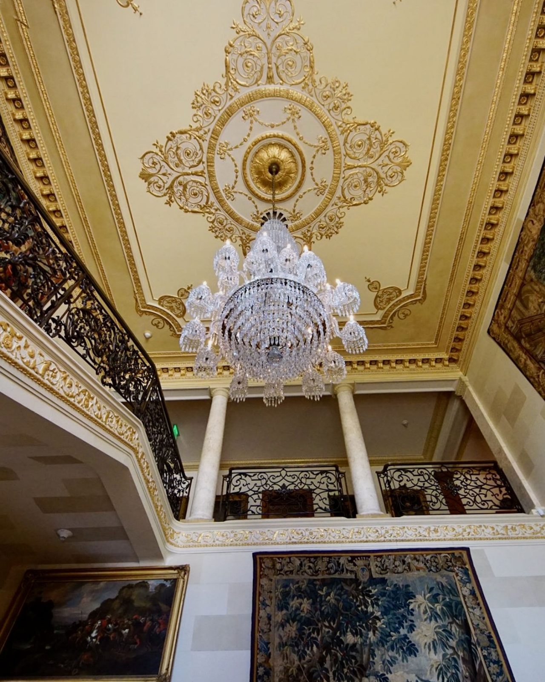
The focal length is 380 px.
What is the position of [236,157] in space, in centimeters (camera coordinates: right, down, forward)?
(-48, -241, 502)

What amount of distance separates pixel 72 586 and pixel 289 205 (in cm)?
508

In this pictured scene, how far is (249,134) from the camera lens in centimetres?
488

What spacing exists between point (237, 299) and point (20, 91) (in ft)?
11.6

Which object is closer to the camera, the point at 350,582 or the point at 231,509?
the point at 350,582

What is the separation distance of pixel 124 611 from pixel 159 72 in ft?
18.3

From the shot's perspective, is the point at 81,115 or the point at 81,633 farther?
the point at 81,115

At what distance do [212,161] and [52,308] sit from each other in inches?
138

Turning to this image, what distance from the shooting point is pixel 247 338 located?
348cm

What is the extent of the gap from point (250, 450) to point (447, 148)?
6.02 m

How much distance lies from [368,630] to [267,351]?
258 centimetres

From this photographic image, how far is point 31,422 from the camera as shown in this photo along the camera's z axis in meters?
2.14

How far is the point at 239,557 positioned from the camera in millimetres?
3881

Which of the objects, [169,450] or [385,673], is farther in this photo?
[169,450]

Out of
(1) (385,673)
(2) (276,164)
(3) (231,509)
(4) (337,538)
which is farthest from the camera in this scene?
(3) (231,509)

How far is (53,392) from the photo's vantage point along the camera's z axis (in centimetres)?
215

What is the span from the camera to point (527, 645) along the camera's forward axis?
126 inches

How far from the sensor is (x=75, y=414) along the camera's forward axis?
2.35 meters

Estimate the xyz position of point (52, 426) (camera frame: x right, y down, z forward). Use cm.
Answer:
(-127, 50, 220)

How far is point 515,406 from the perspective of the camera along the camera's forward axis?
4.87 meters

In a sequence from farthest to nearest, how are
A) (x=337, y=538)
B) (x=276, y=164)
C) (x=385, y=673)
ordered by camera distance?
(x=276, y=164) > (x=337, y=538) > (x=385, y=673)

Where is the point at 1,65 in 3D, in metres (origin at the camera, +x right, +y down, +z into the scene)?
(-2.91, -2.95, 4.10)

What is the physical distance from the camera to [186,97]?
4.56m
